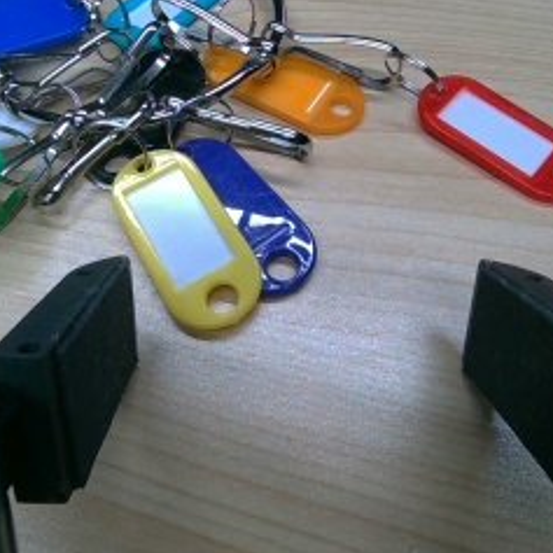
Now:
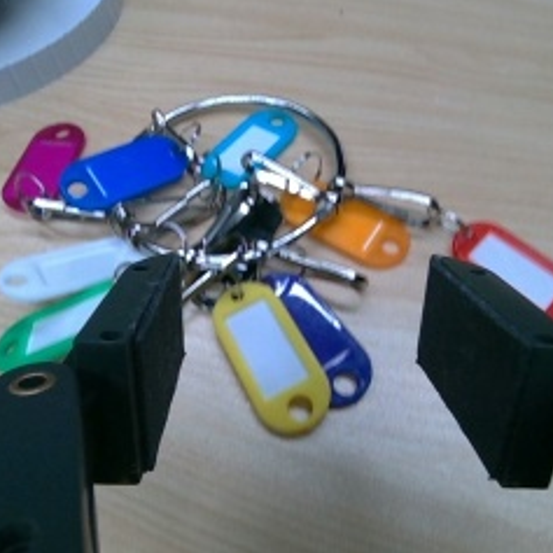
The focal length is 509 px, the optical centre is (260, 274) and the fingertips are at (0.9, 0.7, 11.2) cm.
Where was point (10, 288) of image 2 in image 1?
out of view
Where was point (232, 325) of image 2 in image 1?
[135, 202]
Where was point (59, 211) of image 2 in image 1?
out of view
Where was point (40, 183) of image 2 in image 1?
out of view
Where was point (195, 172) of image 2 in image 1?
[92, 21]
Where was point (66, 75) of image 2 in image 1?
out of view
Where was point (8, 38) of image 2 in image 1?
out of view
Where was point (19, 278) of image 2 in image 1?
out of view
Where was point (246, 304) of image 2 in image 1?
[154, 176]
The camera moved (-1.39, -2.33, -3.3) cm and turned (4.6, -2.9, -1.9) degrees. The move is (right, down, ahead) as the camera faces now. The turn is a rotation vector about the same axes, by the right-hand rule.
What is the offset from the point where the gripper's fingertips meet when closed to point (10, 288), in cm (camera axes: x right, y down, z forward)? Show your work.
Match in image 1: out of view, so can't triangulate
Depth by eye ≈ 14.7 cm
Right of the camera = (x - centre x) * depth / focal length = (10 - 260) * 14.7 / 509 = -7.2 cm
Down from the camera = (y - centre y) * depth / focal length = (288 - 274) * 14.7 / 509 = 0.4 cm
From the fingertips = (right, down, depth) - fingertips = (-7.2, 0.4, 14.7) - (0.9, 0.7, 11.2) = (-8.1, -0.3, 3.5) cm
Would closing now pinch that exact spot? no
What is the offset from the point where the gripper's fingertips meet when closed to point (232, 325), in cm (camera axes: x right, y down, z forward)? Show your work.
Match in image 1: (135, 202)
Lens distortion: small
With the camera's turn undone = (135, 202) rotated by (-4.6, 2.9, 1.9) degrees = (165, 240)
Parallax in y = 240 - 325 = -85 px
Pixels from centre = 240 - 274 = -34 px
Depth = (focal length * move down - pixels from centre * move ahead) / parallax = (509 * (-2.33) - (-34) * (-3.3)) / (-85) = (-1185.97 - 112.2) / (-85) = -1298.17 / (-85) = 15.3 cm
Right of the camera = (x - centre x) * depth / focal length = (232 - 260) * 15.3 / 509 = -0.8 cm
Down from the camera = (y - centre y) * depth / focal length = (325 - 274) * 15.3 / 509 = 1.5 cm
From the fingertips = (right, down, depth) - fingertips = (-0.8, 1.5, 15.3) - (0.9, 0.7, 11.2) = (-1.7, 0.8, 4.1) cm
Would closing now pinch that exact spot? no
